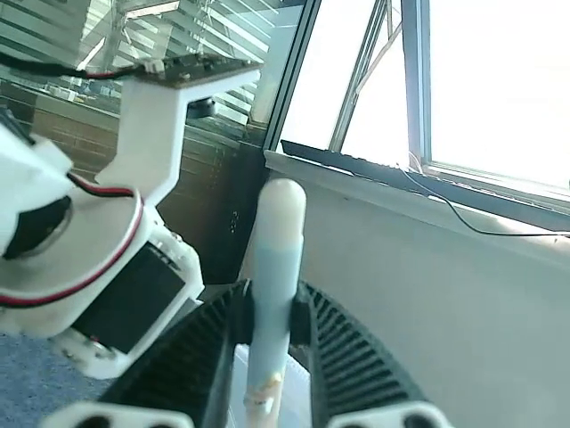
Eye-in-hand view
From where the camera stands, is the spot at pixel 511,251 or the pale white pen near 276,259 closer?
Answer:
the pale white pen near 276,259
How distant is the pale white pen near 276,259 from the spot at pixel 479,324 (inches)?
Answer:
roughly 16.7 in
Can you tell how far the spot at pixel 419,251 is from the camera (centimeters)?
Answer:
roughly 52.1 cm
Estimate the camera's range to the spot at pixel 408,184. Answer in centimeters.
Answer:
roughly 49.9 cm
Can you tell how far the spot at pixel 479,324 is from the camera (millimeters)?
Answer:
roughly 459 mm
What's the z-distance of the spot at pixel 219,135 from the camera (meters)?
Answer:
roughly 0.715 m
